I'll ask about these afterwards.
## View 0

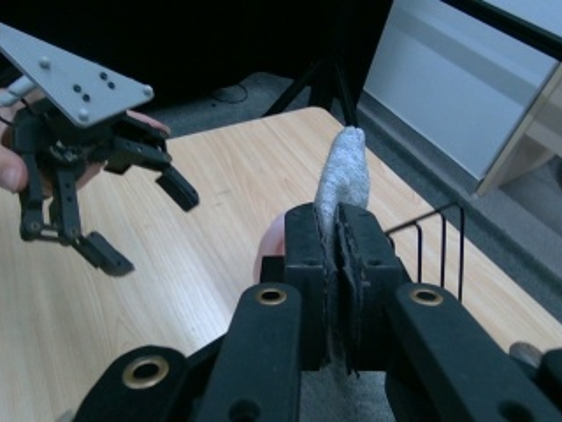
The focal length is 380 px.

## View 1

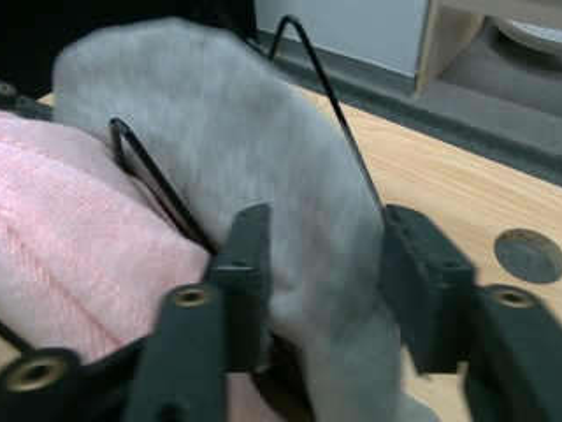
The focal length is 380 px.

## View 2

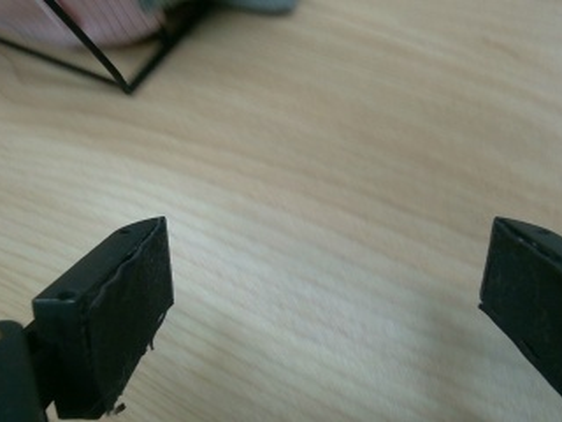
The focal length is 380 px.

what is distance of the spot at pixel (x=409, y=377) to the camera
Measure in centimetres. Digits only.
10.8
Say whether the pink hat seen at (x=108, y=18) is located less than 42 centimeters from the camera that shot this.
yes
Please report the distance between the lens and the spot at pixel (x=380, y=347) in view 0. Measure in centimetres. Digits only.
7.9
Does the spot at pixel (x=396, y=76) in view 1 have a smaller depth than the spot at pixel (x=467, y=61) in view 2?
no
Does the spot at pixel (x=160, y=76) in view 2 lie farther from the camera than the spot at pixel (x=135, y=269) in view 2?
yes
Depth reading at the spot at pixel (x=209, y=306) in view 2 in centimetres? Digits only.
12.3
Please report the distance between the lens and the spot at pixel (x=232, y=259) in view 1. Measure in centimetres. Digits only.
7.7
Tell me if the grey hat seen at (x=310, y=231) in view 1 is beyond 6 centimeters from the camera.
yes
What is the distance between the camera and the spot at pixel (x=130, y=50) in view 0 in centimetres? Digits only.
146.8
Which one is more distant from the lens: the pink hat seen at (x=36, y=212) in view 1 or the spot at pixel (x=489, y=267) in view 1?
spot at pixel (x=489, y=267) in view 1
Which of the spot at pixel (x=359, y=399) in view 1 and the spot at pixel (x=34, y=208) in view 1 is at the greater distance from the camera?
spot at pixel (x=359, y=399) in view 1
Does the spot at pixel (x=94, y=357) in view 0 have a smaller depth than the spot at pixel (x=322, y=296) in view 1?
no
